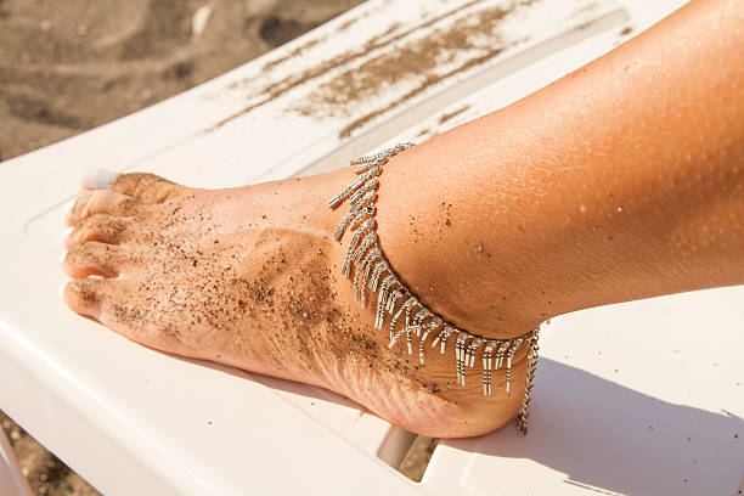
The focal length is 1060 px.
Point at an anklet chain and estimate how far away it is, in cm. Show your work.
Location: (409, 302)
Opposite edges: (336, 197), (525, 433)
Size in the image = √((525 - 336)² + (433 - 197)²) = 302 px
Actual size ≈ 13.0 cm
Depth = focal length × actual size / size in the image = 1060 × 13.0 / 302 = 45.6 cm
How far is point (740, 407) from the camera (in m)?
0.46
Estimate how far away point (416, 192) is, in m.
0.44
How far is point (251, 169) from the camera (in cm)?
58.9
